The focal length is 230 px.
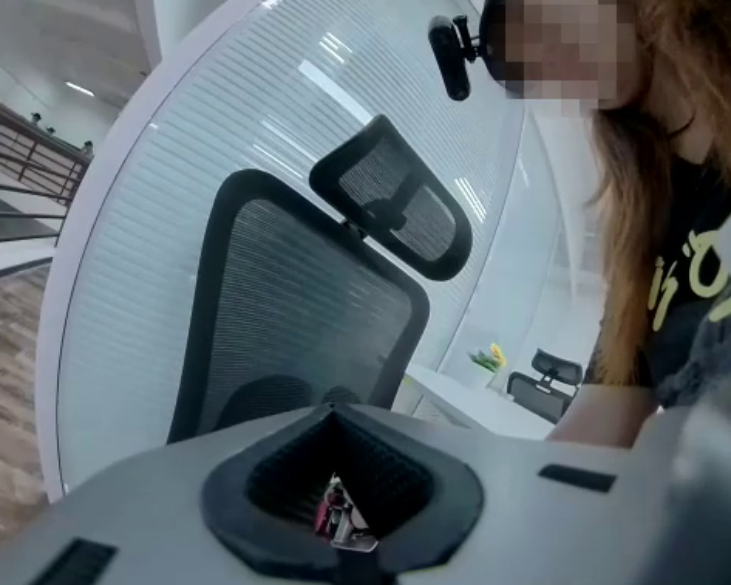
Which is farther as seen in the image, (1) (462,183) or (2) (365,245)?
(1) (462,183)

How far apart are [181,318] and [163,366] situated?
0.364 feet

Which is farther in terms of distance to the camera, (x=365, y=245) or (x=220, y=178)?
(x=365, y=245)

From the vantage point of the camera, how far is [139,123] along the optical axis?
21.5 centimetres

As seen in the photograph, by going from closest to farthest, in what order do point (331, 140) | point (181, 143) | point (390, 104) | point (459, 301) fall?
point (181, 143) < point (331, 140) < point (390, 104) < point (459, 301)

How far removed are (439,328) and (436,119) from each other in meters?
0.700

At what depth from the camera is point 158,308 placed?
0.325 meters

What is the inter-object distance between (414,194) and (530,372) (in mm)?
1947

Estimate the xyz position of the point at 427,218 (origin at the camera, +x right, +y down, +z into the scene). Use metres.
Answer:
(0.123, -0.143, 0.446)

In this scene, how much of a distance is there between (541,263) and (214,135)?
6.327 ft

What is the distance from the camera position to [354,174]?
0.317 m

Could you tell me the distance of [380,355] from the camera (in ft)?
1.705

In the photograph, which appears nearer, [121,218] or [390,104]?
[121,218]

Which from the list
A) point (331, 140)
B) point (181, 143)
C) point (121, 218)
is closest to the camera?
point (121, 218)

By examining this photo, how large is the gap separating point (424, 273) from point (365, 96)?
17.83 inches

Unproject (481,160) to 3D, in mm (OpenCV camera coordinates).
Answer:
(461, -500, 800)

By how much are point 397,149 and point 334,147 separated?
18.6 cm

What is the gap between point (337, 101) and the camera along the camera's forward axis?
43.5 centimetres

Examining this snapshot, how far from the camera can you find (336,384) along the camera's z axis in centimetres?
43.3

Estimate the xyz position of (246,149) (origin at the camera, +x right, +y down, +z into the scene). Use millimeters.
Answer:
(-216, -271, 357)

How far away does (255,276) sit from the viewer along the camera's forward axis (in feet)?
1.048

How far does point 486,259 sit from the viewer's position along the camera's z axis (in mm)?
939

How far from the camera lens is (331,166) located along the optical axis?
0.285 m
